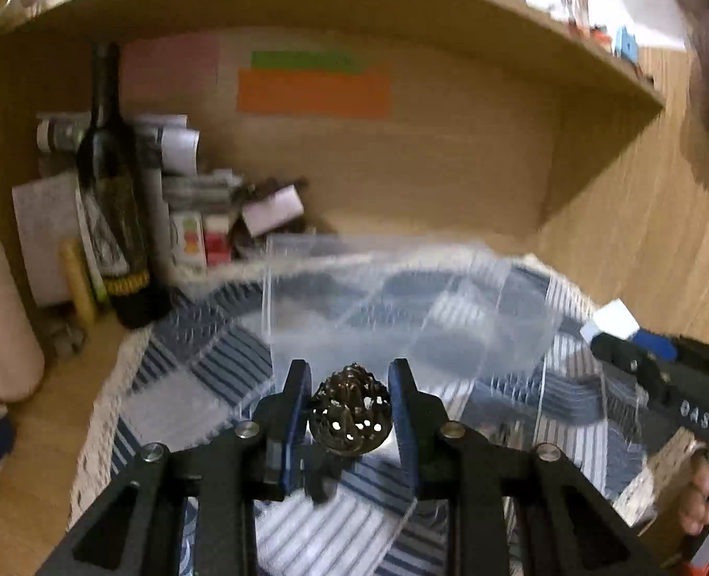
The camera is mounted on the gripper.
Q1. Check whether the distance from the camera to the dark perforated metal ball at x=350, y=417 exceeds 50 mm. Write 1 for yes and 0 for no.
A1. 1

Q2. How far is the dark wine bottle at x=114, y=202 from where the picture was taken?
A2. Around 218 mm.

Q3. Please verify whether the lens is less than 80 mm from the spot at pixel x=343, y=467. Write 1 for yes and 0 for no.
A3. 0

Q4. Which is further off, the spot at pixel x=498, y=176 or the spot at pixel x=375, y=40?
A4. The spot at pixel x=498, y=176.

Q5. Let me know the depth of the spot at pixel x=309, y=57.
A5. Around 338 mm.

